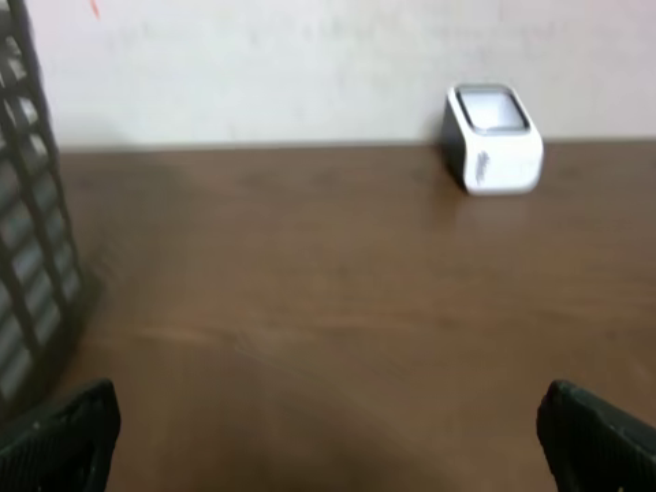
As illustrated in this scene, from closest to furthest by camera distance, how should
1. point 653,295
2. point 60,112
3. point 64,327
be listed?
1. point 64,327
2. point 653,295
3. point 60,112

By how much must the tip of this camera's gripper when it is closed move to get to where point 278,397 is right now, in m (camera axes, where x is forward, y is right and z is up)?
(0.185, -0.030, -0.062)

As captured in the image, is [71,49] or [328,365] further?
[71,49]

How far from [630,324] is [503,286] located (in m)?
0.095

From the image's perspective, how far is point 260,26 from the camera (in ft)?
1.671

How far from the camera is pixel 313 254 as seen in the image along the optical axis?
400 millimetres

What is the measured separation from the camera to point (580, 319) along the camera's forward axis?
1.115 ft

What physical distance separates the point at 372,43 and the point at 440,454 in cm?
45.6

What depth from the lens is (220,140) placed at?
1.916 feet

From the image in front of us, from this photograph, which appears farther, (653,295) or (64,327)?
(653,295)

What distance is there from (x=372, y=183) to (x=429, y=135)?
152 mm

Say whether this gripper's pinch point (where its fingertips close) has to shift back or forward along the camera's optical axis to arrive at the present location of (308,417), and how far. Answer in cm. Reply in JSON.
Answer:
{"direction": "forward", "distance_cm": 17.4}

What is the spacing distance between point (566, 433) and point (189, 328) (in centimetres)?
28.4

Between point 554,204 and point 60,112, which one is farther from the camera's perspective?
point 60,112

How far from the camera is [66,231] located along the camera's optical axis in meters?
0.275

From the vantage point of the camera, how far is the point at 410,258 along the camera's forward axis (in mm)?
398

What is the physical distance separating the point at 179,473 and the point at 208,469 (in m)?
0.015

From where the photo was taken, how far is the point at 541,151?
473mm

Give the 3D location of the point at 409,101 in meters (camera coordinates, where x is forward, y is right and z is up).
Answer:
(0.575, 0.105, 0.187)

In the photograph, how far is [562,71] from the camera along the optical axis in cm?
57.1

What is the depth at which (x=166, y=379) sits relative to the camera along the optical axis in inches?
11.38

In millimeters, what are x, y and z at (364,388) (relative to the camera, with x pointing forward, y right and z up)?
(287, 23, -92)

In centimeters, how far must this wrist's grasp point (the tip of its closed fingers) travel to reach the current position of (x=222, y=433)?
19.1

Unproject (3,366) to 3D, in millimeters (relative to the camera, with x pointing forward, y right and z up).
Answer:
(219, -163, -61)

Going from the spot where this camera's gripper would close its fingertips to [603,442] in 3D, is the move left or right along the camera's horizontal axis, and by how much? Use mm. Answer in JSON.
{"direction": "right", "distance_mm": 48}

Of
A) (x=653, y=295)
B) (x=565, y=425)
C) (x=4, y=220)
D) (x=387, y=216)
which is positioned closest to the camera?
(x=565, y=425)

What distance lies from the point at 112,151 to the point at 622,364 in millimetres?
588
